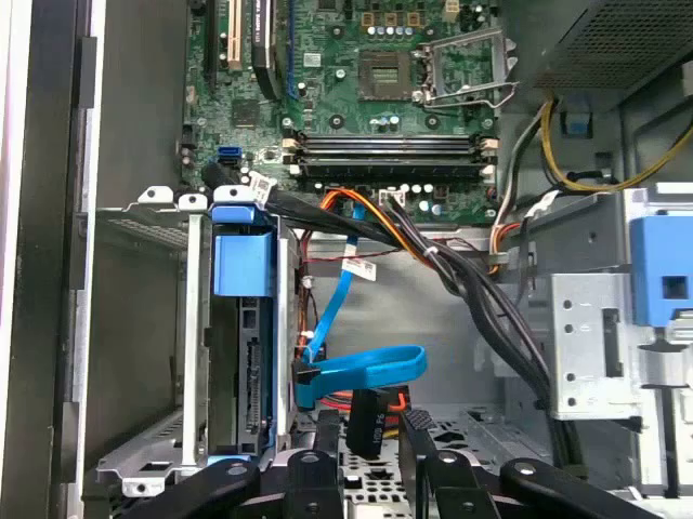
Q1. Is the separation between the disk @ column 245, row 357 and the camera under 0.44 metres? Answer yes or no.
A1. Yes.

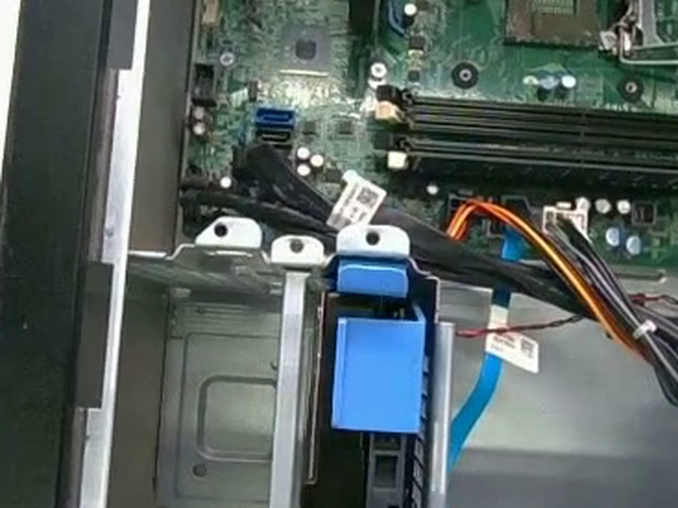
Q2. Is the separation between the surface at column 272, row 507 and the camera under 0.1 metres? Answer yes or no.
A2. No.

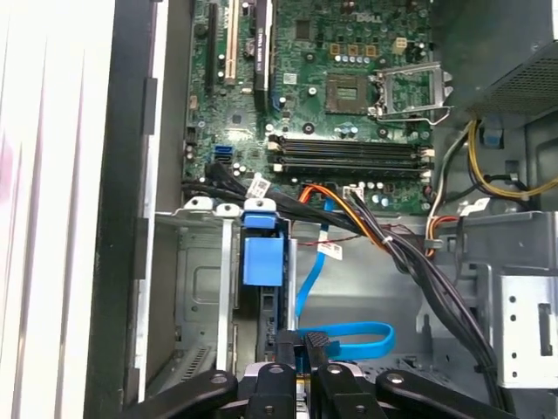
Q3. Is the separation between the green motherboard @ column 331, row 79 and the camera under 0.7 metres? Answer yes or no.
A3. Yes.

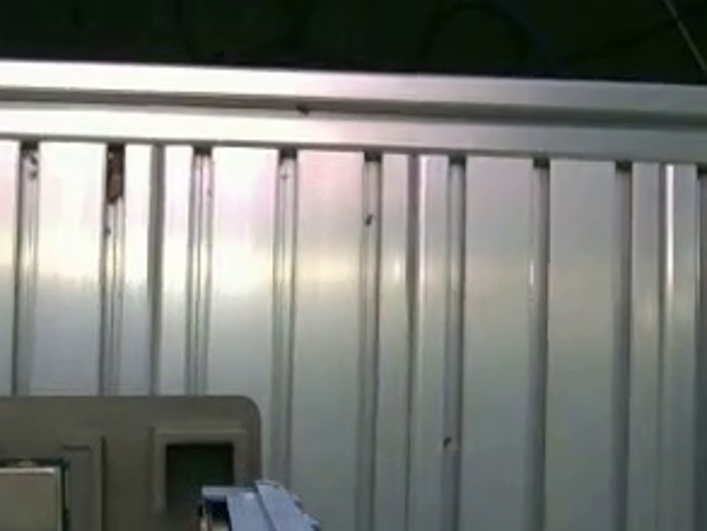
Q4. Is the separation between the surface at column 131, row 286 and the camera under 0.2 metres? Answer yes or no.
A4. No.

